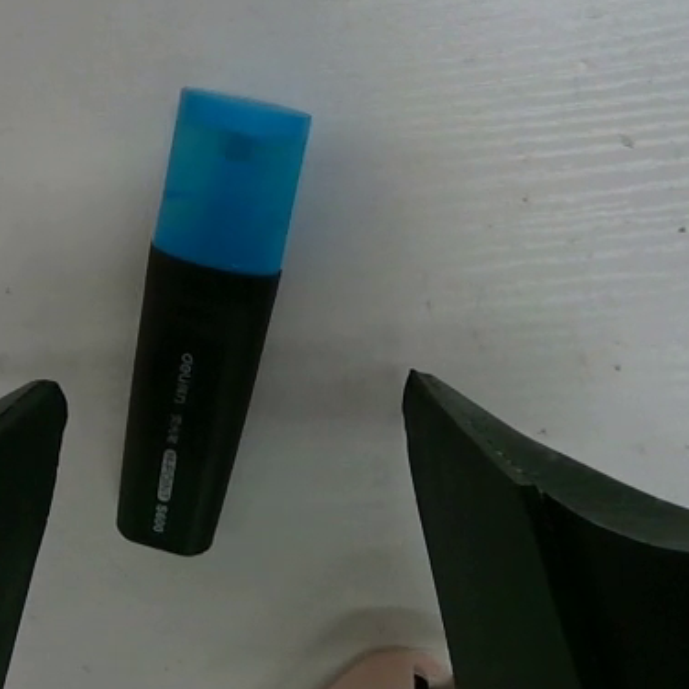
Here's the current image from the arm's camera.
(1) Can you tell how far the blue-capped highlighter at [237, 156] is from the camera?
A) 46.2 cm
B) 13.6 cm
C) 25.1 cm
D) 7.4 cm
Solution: B) 13.6 cm
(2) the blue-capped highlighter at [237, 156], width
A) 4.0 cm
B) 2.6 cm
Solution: B) 2.6 cm
